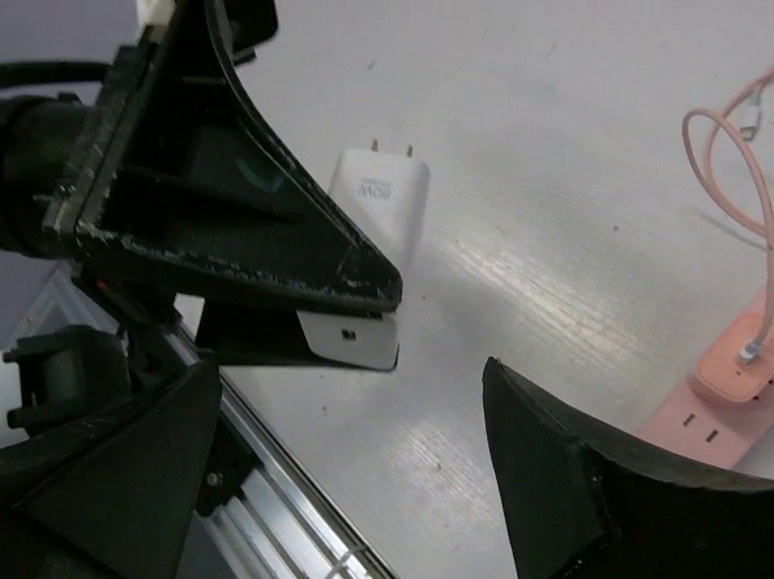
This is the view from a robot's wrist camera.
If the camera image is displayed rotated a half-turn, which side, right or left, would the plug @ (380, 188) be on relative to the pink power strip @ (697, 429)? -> right
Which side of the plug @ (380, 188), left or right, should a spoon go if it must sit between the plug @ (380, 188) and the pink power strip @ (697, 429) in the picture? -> right
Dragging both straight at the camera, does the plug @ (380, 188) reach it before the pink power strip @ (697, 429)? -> yes
